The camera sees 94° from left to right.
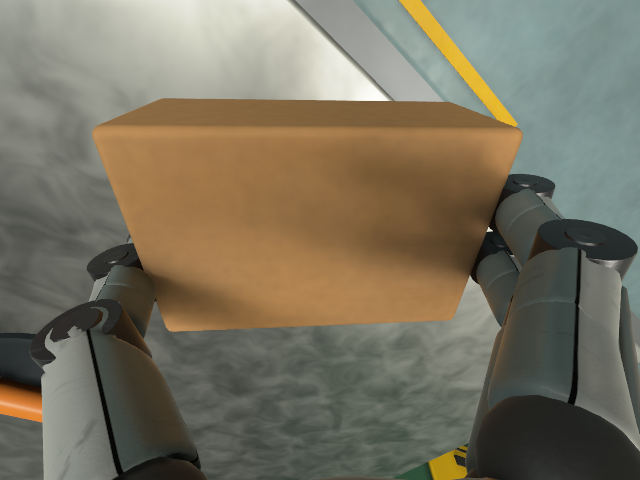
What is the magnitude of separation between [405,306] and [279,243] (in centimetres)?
5.8

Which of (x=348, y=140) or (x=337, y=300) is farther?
(x=337, y=300)

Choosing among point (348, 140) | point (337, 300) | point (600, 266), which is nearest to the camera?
point (600, 266)

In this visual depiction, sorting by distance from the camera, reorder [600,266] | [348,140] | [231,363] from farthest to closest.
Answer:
[231,363] > [348,140] > [600,266]

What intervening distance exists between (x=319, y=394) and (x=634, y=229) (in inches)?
69.63

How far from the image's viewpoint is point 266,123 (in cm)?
8.3

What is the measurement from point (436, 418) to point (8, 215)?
2.276ft

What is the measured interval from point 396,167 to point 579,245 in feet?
0.153

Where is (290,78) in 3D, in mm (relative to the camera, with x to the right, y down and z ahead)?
(-23, -124, 230)

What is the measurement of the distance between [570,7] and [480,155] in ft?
4.163

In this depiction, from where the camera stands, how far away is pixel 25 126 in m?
0.236

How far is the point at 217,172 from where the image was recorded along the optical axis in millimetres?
85

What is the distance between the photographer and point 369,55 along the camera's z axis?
0.225 metres

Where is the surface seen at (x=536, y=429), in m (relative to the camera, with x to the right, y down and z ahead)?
(0.026, 0.023, 0.036)

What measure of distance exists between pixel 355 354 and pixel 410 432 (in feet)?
0.986

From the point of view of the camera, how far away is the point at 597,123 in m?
1.107

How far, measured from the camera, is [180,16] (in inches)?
8.04

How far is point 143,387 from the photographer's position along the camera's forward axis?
0.061 metres

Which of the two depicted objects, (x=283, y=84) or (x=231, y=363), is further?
(x=231, y=363)

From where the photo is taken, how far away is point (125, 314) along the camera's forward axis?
0.262ft

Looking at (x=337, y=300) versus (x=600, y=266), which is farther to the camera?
(x=337, y=300)

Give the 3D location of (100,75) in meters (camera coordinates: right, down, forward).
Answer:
(-0.161, -0.121, 0.220)

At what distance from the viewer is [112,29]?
0.675ft
